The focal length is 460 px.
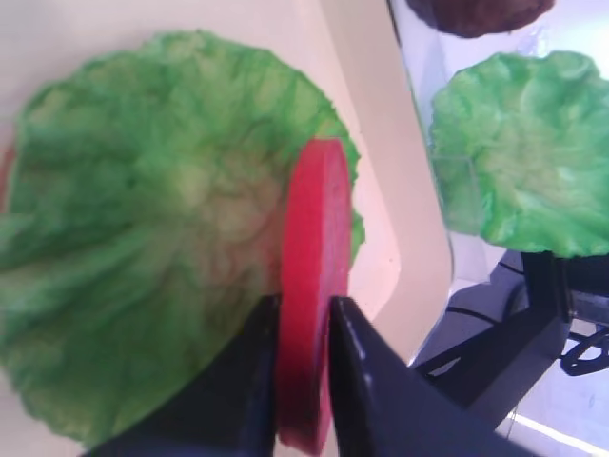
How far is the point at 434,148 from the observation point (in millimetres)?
237

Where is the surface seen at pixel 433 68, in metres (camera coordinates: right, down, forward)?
(0.066, -0.072, 0.243)

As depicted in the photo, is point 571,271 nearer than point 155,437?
No

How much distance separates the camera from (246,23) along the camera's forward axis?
6.09 inches

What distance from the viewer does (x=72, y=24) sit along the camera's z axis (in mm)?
118

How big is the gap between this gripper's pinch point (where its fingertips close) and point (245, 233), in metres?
0.032

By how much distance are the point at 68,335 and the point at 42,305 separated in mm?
10

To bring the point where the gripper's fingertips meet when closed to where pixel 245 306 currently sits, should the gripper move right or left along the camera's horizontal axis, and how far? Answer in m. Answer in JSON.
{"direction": "left", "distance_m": 0.019}

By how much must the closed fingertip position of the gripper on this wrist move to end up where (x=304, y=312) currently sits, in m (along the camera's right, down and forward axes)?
(-0.001, -0.008, -0.033)

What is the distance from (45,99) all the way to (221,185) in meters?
0.048

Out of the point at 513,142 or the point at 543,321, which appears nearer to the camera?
the point at 513,142

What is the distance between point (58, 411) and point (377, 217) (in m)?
0.152

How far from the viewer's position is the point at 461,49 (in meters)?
0.259

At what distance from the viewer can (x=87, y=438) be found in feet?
0.367

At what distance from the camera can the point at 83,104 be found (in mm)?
103

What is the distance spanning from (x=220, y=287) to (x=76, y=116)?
0.193 feet

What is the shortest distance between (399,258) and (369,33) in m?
0.112

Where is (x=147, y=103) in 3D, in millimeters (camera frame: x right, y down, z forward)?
(-38, -25, 114)

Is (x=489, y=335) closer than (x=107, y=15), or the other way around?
(x=107, y=15)

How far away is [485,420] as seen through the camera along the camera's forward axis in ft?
1.276

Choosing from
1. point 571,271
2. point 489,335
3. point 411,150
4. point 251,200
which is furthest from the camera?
point 489,335

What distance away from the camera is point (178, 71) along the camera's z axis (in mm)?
118

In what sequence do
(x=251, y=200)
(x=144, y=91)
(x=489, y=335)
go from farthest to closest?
(x=489, y=335) → (x=251, y=200) → (x=144, y=91)

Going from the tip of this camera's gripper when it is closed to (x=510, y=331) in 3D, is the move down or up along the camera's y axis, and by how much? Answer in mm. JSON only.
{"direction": "down", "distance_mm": 84}

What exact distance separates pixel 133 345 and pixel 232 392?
5.5 cm

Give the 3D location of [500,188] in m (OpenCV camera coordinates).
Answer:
(0.103, -0.010, 0.248)

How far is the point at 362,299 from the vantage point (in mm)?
222
